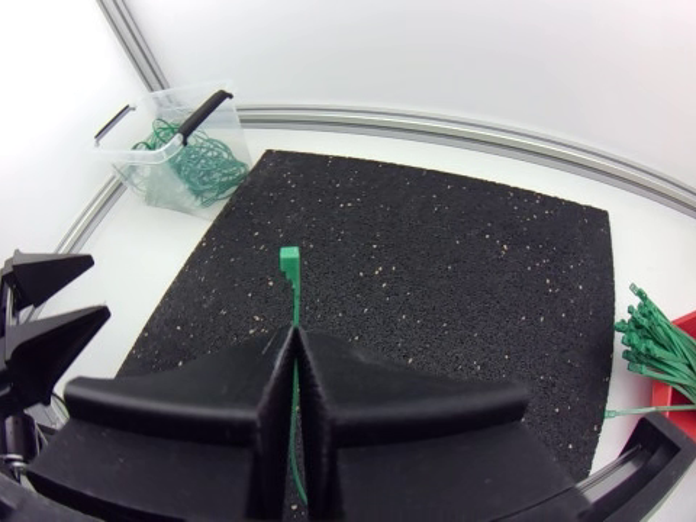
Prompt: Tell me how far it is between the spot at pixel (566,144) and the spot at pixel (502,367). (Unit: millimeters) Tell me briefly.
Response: roughly 386 mm

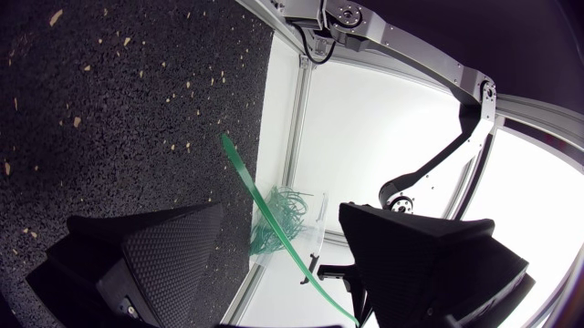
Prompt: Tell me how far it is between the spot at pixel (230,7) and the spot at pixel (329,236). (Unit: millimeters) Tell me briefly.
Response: roughly 876 mm

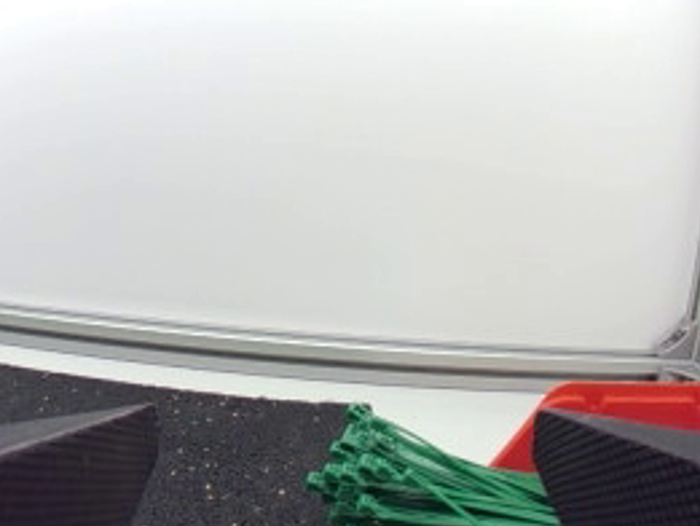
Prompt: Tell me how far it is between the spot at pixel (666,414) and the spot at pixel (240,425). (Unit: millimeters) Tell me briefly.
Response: roughly 322 mm

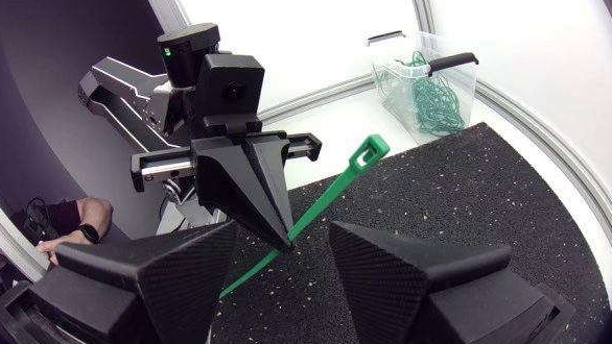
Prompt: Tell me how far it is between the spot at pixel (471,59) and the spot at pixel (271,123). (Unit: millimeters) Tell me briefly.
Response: roughly 599 mm

